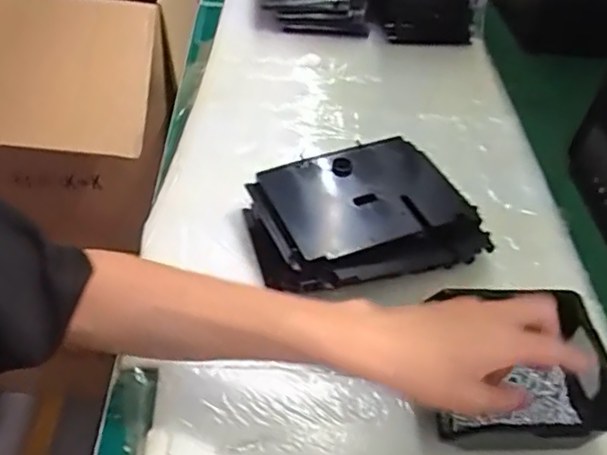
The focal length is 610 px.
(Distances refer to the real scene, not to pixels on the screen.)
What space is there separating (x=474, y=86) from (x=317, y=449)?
1.815ft

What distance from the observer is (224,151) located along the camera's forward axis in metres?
0.70

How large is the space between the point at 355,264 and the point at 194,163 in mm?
249

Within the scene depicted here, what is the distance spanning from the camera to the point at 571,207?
27.47 inches

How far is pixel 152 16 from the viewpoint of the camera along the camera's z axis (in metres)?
0.70

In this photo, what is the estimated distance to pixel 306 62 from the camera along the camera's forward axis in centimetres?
85.5

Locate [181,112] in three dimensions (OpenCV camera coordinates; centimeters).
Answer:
(-14.6, -13.8, 72.9)

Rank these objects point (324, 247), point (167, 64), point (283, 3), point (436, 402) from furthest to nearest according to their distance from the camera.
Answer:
1. point (283, 3)
2. point (167, 64)
3. point (324, 247)
4. point (436, 402)

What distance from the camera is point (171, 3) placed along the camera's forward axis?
33.54 inches

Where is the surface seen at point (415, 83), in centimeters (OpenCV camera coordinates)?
(14.7, -18.9, 80.0)

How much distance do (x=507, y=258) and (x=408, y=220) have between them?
4.86 inches

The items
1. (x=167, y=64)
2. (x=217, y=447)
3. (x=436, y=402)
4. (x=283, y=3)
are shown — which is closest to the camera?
(x=436, y=402)

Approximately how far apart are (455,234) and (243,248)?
0.20 metres

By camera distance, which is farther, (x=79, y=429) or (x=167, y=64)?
(x=79, y=429)

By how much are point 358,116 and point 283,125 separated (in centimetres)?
9.4

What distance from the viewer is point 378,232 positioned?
0.54 meters

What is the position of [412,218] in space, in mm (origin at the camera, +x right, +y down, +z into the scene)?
(99, -8, 552)

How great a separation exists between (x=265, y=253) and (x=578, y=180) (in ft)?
1.19

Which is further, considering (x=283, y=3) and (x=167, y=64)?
(x=283, y=3)

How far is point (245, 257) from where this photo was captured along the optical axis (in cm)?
59.2

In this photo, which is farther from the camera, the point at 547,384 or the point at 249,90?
the point at 249,90

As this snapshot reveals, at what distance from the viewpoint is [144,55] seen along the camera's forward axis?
694 mm

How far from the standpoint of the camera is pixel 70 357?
1.21m
